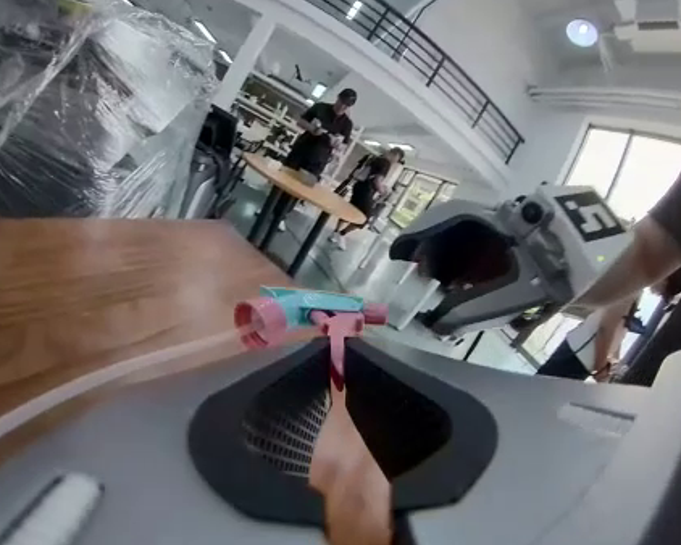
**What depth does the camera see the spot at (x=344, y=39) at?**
Roughly 238.4 centimetres.

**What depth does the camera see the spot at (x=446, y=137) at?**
Roughly 343.7 centimetres.

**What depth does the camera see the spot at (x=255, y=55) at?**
Roughly 238.8 centimetres.

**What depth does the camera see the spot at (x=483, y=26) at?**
Roughly 251.4 centimetres.

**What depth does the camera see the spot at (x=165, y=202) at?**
Roughly 62.0 centimetres.

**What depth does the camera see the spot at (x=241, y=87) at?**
Roughly 265.7 centimetres.

